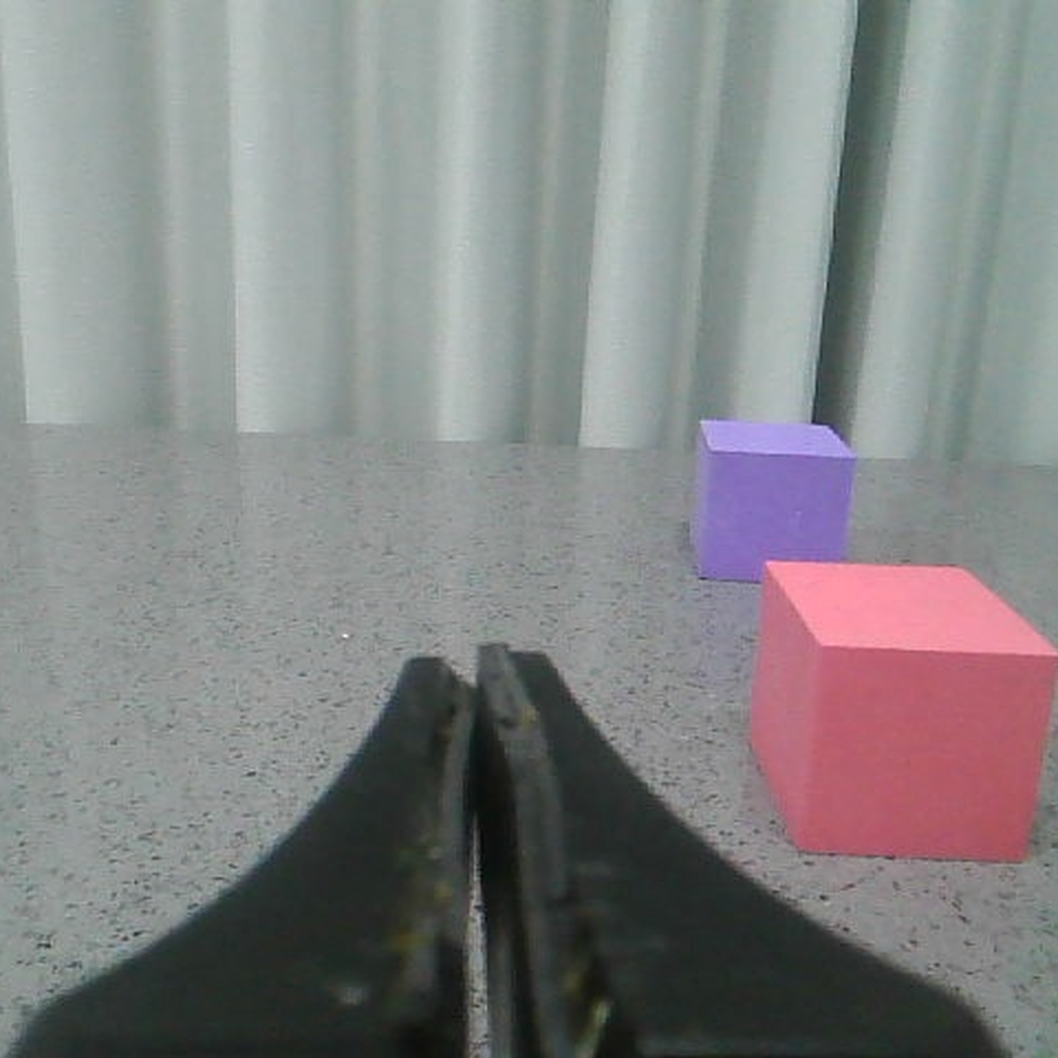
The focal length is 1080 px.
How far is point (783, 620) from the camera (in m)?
0.31
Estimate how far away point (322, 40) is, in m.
0.68
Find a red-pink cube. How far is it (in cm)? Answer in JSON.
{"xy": [902, 682], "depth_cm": 27.5}
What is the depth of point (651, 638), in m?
0.42
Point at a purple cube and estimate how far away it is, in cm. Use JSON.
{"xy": [770, 479], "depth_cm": 46.6}
